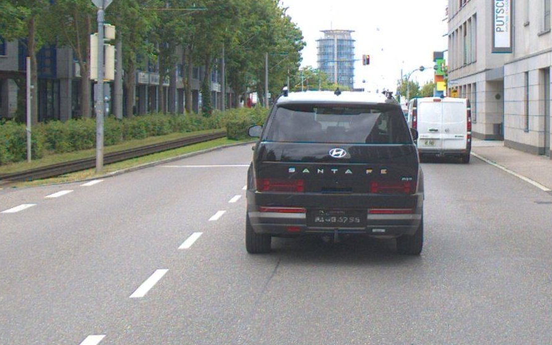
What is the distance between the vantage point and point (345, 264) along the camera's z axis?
10.3 meters

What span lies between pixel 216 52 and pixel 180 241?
199ft

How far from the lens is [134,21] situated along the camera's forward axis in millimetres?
47997

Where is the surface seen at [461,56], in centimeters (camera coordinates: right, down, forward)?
(1161, -692, 6212)

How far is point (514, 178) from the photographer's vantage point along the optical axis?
77.6 ft

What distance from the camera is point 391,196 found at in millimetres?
9600

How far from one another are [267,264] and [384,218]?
1.31 m

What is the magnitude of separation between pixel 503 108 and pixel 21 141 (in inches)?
968

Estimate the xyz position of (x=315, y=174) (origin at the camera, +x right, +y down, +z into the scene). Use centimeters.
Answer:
(38, 2, 962)

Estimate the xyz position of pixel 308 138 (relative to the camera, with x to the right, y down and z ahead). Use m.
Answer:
(0.32, -0.32, 9.80)

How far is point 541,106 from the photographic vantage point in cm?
3295

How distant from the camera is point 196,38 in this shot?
67.1m

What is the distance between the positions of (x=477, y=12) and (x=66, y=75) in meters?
21.9

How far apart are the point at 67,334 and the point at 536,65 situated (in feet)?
94.2

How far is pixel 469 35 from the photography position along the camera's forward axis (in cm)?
5673

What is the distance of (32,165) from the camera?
104ft

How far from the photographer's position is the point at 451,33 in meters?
67.4

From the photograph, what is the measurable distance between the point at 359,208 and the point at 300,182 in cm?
61
